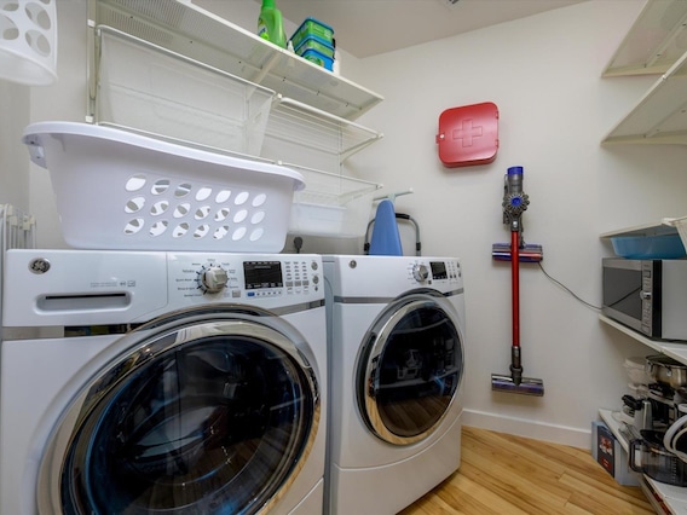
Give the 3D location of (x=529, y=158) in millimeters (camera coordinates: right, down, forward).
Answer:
(1032, -547, 1634)

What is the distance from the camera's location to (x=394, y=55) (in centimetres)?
197

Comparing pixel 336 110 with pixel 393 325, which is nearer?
pixel 393 325

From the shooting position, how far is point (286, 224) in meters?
0.94

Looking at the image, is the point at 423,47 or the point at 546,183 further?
the point at 423,47

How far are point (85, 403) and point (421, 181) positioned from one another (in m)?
1.79

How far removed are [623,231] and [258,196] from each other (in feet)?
4.89

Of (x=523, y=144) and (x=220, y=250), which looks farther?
(x=523, y=144)

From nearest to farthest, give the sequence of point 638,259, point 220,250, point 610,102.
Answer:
point 220,250 < point 638,259 < point 610,102

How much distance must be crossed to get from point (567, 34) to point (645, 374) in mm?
1727

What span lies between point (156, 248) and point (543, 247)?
1756 mm

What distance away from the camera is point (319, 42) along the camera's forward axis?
4.66ft

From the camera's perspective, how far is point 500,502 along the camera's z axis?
3.78 feet

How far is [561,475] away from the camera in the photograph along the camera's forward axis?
129cm

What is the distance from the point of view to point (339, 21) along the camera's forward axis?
174 centimetres

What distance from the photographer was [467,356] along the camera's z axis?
1.75m

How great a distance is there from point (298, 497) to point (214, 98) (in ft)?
4.44

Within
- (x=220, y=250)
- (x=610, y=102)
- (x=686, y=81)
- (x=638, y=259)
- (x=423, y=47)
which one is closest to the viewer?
(x=220, y=250)

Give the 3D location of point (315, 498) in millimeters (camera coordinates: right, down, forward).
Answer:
(-80, 698, 881)

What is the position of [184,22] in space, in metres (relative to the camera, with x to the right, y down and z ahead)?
(-0.60, -0.90, 1.19)

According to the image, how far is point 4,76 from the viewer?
585 millimetres

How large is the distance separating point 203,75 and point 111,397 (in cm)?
108

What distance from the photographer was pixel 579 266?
5.01 ft
